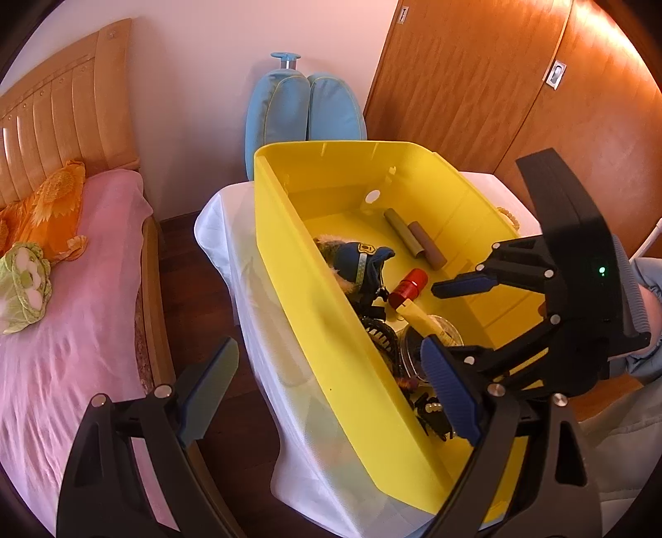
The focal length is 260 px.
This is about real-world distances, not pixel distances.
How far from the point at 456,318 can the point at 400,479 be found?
0.217m

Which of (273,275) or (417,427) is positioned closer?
(417,427)

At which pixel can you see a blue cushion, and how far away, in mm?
(302, 112), 667 mm

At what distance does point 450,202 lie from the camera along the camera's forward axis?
0.286 m

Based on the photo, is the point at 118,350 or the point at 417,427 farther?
the point at 118,350

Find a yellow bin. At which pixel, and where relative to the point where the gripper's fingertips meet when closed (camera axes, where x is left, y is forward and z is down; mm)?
(298,265), offset (19, 30, -38)

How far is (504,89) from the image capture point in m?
0.491

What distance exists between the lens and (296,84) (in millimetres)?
589

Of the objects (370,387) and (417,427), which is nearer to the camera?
(417,427)

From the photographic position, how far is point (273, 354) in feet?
0.725

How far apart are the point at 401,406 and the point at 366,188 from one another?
289 mm

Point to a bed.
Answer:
[62,311]

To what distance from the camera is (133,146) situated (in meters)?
0.648

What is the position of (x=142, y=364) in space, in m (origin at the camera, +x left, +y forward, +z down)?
(0.474, 0.487, 0.239)

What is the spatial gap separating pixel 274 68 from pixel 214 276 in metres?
0.935

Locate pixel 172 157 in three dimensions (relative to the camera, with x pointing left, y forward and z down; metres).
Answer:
(0.675, 0.868, -0.494)

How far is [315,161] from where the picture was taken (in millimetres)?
253

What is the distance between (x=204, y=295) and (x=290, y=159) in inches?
36.73

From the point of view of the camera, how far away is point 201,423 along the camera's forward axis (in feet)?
0.223

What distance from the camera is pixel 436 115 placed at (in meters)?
0.775
